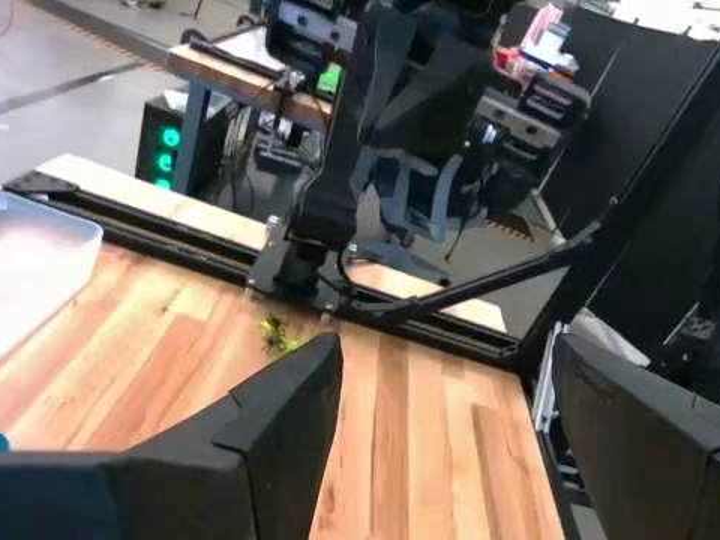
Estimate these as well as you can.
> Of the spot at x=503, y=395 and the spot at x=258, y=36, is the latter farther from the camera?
Yep.
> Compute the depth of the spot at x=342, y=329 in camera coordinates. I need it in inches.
About 26.5 in.
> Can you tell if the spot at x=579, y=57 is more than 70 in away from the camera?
Yep.
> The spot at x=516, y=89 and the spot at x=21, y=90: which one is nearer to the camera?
The spot at x=516, y=89.
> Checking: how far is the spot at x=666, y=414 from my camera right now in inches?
About 2.5 in.
